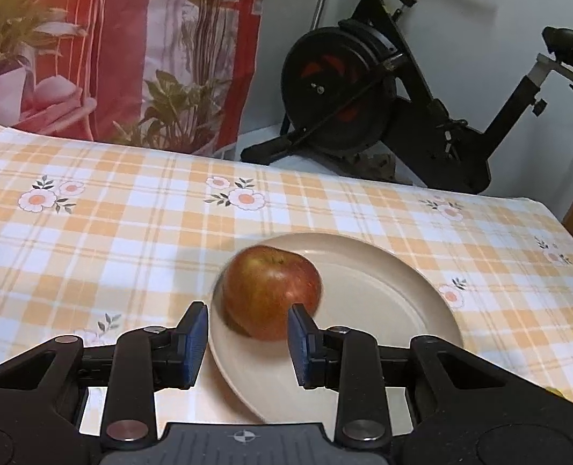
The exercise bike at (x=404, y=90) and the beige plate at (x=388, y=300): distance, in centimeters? 113.5 centimeters
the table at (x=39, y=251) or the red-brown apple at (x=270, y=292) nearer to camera the red-brown apple
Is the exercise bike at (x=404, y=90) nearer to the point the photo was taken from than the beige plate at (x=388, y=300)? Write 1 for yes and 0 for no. 0
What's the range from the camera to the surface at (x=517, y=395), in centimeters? 6.7 centimeters
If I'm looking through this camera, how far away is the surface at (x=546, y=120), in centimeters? 117.6 centimeters
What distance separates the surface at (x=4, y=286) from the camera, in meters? 0.252 meters
